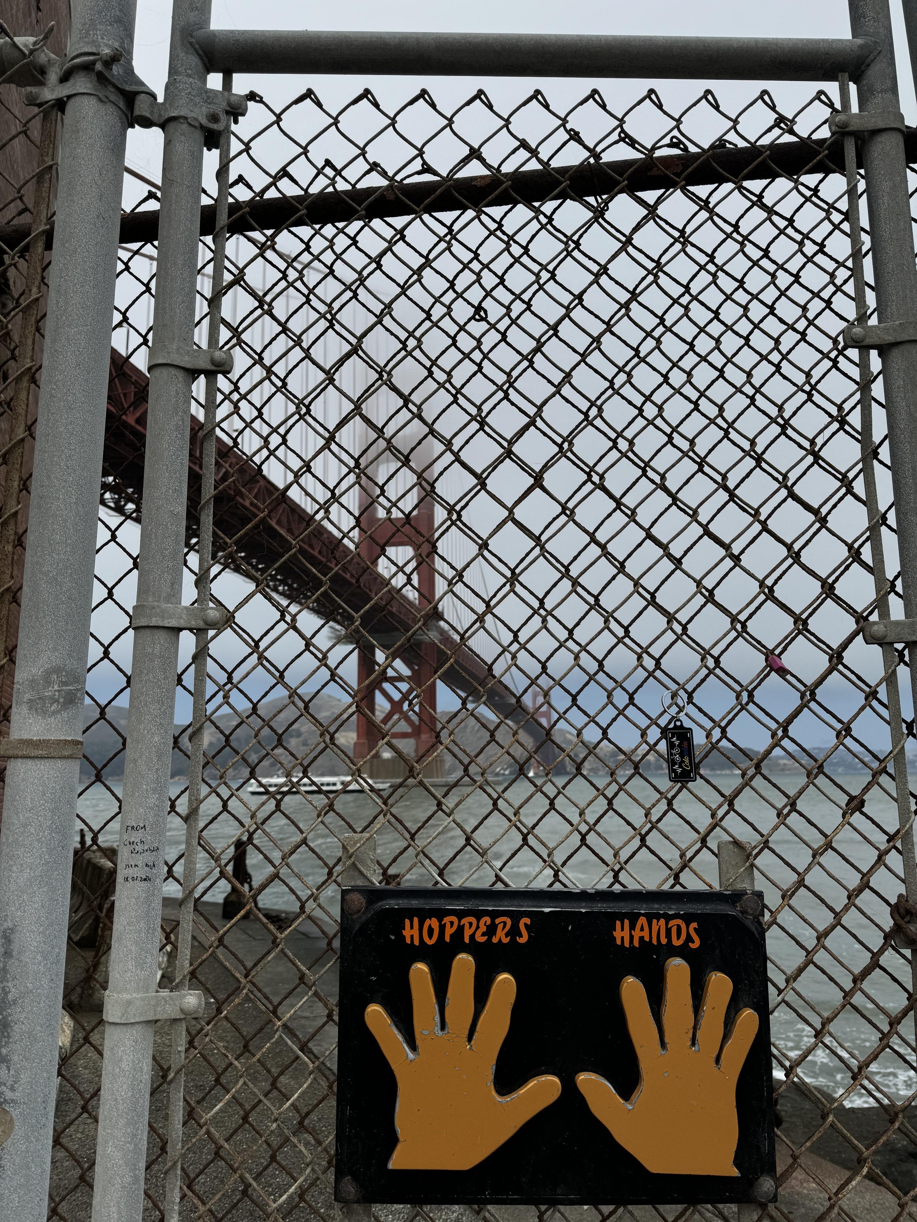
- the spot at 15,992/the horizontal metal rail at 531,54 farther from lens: The horizontal metal rail at 531,54.
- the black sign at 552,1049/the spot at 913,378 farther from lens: The spot at 913,378.
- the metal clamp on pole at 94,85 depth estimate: 42 inches.
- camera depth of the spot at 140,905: 40 inches.
